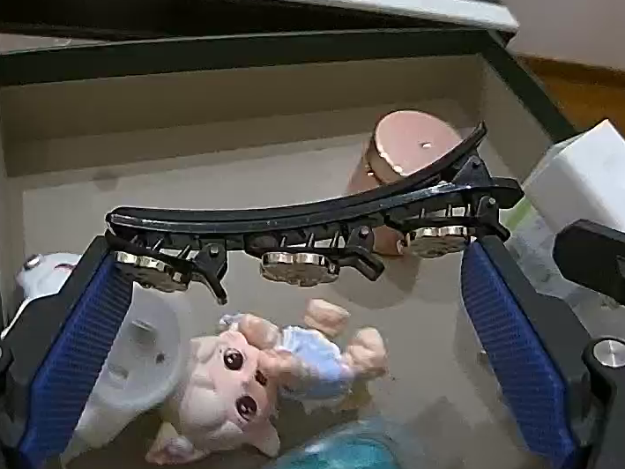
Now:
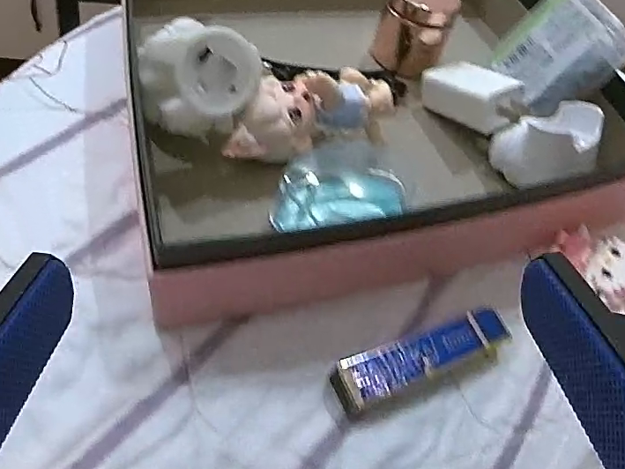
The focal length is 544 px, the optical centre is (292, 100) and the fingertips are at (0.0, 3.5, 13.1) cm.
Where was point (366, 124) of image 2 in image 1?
[349, 392]
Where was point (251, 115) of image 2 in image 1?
[185, 414]
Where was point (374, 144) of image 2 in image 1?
[360, 403]
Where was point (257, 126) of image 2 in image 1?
[194, 431]
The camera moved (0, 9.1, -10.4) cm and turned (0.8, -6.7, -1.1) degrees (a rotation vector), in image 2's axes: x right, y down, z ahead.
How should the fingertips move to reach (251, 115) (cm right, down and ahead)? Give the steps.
Match in image 1: (185, 414)
Lens distortion: too large to triangulate
Depth by eye ≈ 24.9 cm
Right of the camera = (x - centre x) * depth / focal length = (251 - 292) * 24.9 / 544 = -1.9 cm
Down from the camera = (y - centre y) * depth / focal length = (115 - 100) * 24.9 / 544 = 0.7 cm
Offset = (right, down, depth) - fingertips = (-1.9, 0.7, 24.9) - (0.0, 3.5, 13.1) = (-1.9, -2.8, 11.8) cm
If I closed now, would that point be between the fingertips? no
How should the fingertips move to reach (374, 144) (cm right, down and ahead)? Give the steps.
Match in image 1: (360, 403)
Lens distortion: too large to triangulate
Depth by eye ≈ 27.2 cm
Right of the camera = (x - centre x) * depth / focal length = (374 - 292) * 27.2 / 544 = 4.1 cm
Down from the camera = (y - centre y) * depth / focal length = (144 - 100) * 27.2 / 544 = 2.2 cm
Offset = (right, down, depth) - fingertips = (4.1, 2.2, 27.2) - (0.0, 3.5, 13.1) = (4.1, -1.3, 14.1) cm
If I closed now, would that point be between the fingertips? no
